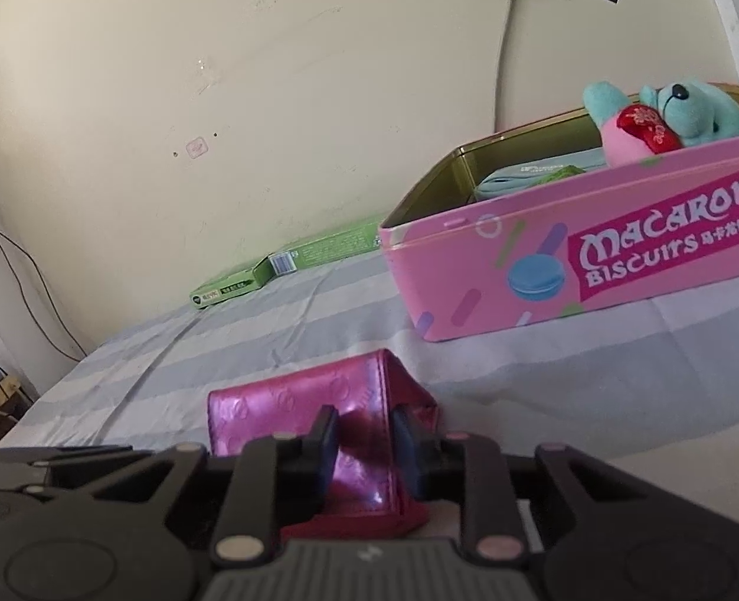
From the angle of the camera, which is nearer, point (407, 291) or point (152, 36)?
point (407, 291)

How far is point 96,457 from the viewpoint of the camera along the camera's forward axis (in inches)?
6.37

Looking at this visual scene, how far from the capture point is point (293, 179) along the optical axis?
570mm

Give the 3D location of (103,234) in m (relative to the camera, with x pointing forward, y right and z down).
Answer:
(0.673, -0.464, -0.119)

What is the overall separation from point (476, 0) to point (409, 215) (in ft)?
1.092

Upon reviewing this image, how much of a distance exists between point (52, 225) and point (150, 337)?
359 millimetres

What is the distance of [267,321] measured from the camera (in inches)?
16.48

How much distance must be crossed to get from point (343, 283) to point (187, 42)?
413mm

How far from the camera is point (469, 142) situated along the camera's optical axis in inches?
18.50

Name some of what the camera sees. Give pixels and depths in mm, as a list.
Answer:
- tin (454,287): 230 mm
- wallet (271,411): 165 mm

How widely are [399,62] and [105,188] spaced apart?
0.507 m

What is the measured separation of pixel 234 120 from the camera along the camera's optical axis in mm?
544

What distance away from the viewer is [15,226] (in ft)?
2.328

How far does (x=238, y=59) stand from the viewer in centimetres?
50.2

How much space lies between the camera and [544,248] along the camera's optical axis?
201 millimetres

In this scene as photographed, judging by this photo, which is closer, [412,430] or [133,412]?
[412,430]

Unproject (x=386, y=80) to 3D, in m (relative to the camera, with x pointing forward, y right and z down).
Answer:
(0.486, 0.020, -0.263)

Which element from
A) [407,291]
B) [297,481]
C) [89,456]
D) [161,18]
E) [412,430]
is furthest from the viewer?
[161,18]
